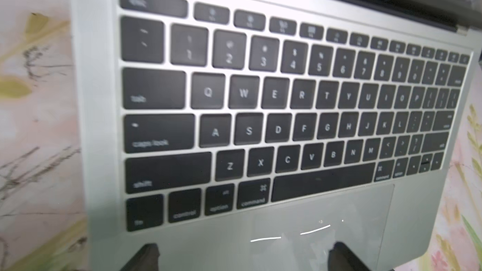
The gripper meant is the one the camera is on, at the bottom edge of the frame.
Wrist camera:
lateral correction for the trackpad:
Right by 37 millimetres.
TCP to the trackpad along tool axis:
50 millimetres.
